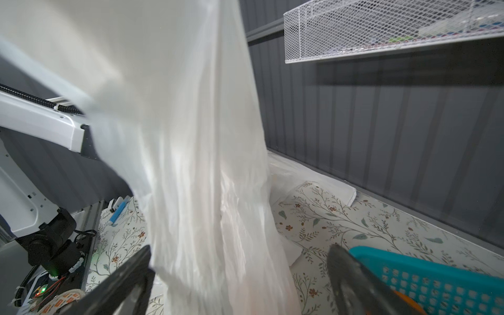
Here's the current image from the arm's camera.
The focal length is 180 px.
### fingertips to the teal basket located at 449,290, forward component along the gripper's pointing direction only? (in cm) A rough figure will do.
7

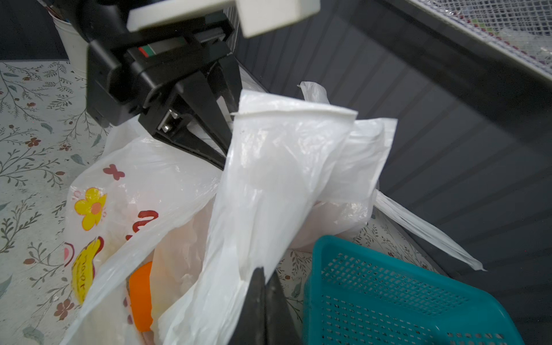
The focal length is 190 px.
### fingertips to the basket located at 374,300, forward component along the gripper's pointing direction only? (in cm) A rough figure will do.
16

